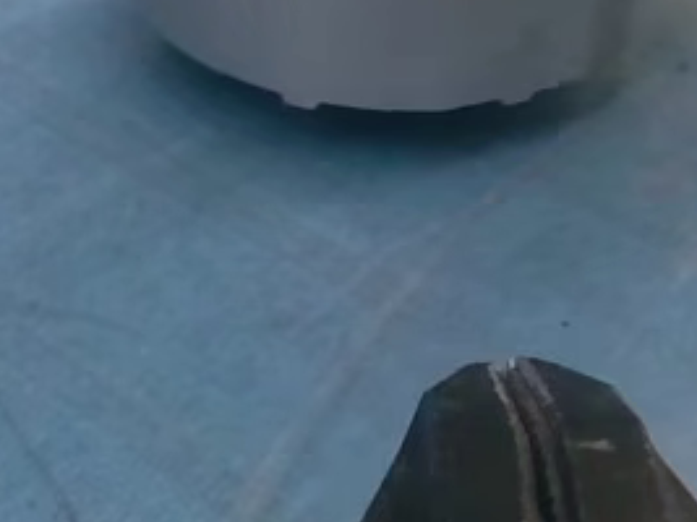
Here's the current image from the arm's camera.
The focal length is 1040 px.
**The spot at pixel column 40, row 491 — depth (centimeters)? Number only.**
11.7

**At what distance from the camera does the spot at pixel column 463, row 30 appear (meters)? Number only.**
0.158

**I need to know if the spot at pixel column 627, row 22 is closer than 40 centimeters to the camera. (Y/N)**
Y

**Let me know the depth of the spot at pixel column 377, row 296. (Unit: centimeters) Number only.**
14.4

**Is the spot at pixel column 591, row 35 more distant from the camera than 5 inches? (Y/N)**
Y

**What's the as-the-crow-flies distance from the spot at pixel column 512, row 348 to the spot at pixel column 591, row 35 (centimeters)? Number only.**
6.2

